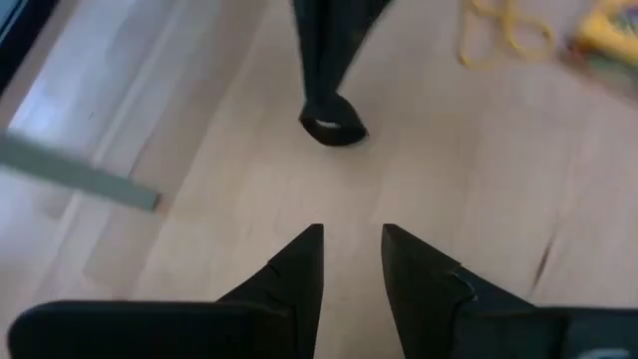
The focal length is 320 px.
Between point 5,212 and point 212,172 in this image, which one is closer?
point 212,172

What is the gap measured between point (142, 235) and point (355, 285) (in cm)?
16.1

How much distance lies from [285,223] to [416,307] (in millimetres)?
147

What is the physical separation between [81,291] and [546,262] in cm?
31.1

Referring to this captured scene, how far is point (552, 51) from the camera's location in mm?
207

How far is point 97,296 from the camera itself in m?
0.233

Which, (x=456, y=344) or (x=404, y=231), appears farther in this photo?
(x=404, y=231)

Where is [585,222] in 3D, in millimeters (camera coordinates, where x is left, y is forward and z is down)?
(-146, 177, 22)

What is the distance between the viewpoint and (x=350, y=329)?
0.622 feet

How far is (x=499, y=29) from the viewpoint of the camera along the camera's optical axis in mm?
219

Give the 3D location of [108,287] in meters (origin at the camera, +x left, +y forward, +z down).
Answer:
(0.156, 0.233, 0.077)

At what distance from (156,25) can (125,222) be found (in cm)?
18.2

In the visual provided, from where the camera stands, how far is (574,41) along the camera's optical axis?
20.2cm

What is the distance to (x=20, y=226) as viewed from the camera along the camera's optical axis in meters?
0.266

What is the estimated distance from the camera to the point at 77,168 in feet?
0.578

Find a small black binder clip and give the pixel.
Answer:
(334,130)

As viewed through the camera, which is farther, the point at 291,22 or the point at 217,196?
the point at 291,22

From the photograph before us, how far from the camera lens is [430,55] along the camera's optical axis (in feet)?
0.740
